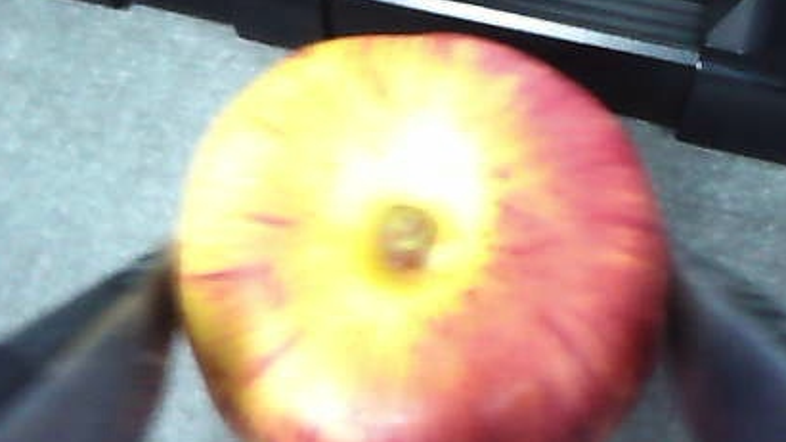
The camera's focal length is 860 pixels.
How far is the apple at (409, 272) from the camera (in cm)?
11.2
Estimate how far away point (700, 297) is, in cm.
11.5
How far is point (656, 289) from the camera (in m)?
0.111
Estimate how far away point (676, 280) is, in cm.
12.3
